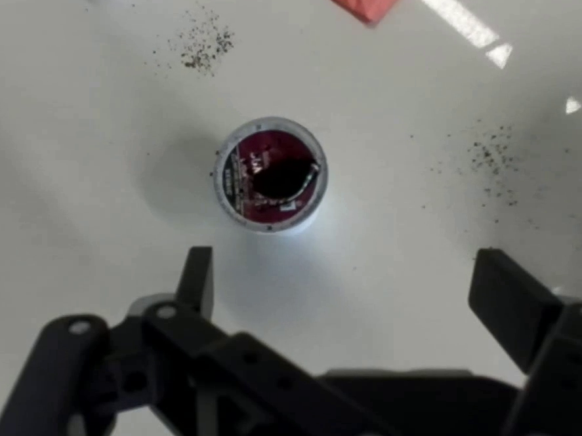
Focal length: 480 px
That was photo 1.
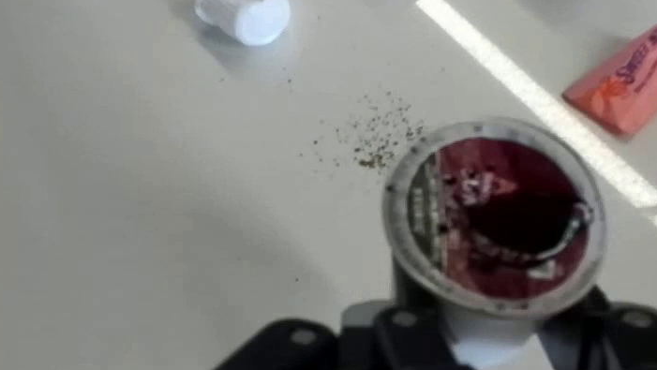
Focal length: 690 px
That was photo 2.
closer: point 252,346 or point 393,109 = Point 252,346.
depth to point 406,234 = 15 cm.
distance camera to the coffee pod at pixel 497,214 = 15 cm.
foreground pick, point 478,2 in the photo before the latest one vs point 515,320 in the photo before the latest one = Point 515,320 in the photo before the latest one.
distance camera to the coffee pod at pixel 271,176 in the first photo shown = 20 cm.
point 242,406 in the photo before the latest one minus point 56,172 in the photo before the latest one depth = -18 cm.
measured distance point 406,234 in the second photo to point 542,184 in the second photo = 3 cm.
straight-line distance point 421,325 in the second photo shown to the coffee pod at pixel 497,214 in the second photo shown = 4 cm.
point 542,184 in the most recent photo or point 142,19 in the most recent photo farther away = Point 142,19 in the most recent photo.
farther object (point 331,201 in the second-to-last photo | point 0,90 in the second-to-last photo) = Point 0,90 in the second-to-last photo.
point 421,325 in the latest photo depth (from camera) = 12 cm.
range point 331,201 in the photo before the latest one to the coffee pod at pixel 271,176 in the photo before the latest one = 5 cm.
